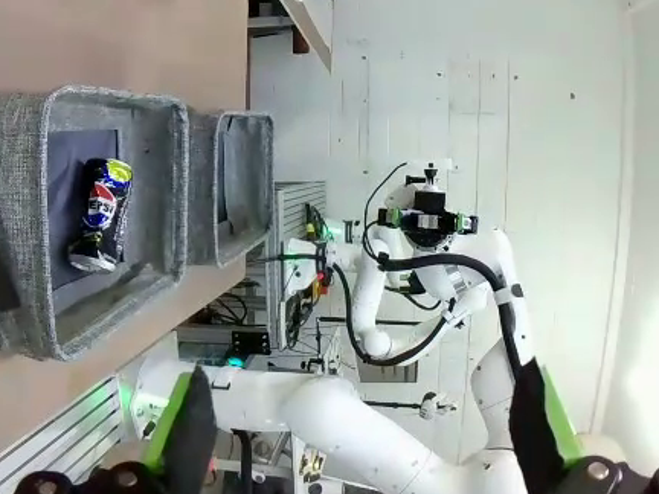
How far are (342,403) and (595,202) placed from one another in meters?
2.959

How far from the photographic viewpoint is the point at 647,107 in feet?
9.199

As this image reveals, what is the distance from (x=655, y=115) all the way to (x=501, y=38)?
1081 mm

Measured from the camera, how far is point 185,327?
2.071 m

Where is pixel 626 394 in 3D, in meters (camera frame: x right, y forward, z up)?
(1.866, 3.064, -0.936)

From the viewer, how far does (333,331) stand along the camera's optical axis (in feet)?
8.961

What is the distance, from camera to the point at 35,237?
14.54 inches

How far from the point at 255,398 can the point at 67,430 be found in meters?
0.321

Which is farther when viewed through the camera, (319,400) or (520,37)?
(520,37)

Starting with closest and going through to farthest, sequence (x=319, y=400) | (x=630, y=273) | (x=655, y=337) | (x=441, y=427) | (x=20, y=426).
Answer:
(x=20, y=426)
(x=319, y=400)
(x=655, y=337)
(x=630, y=273)
(x=441, y=427)

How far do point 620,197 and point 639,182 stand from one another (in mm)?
257

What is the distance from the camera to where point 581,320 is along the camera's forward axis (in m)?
3.383

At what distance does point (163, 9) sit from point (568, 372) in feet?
11.515

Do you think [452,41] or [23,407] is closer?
[23,407]

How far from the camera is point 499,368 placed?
930 mm

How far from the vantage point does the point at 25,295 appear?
1.266ft

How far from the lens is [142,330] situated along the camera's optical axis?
2.304ft

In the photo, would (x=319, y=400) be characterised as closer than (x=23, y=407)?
No

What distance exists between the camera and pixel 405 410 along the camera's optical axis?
3532 millimetres

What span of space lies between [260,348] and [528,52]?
2473 mm

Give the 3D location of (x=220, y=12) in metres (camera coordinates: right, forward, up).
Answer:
(-0.193, 0.905, 0.412)

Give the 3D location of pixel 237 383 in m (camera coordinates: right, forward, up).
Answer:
(-0.159, 0.930, -0.236)

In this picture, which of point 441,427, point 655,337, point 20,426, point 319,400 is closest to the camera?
point 20,426
